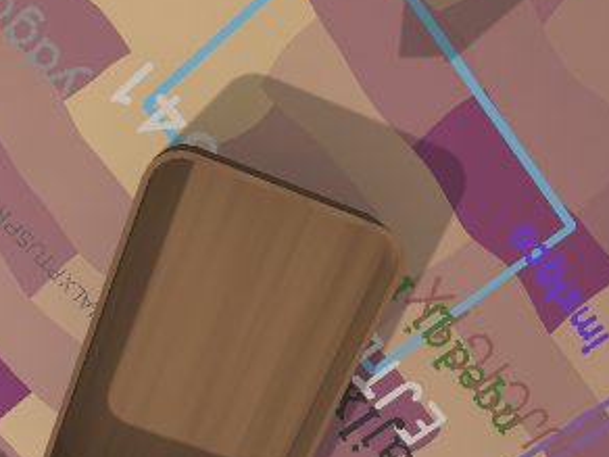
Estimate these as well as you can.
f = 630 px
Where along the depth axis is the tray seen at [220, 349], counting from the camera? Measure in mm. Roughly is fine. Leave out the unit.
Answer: 205
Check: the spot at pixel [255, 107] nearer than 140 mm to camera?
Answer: No.
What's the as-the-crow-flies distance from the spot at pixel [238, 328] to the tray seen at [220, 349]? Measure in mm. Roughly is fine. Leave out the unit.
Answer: 10
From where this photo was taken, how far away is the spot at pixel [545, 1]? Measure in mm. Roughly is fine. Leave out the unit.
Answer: 198
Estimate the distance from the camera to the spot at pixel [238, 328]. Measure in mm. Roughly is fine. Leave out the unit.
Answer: 204
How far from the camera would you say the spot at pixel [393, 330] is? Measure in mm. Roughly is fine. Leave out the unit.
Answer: 215
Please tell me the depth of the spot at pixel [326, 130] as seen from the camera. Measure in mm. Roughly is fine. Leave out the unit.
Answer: 197
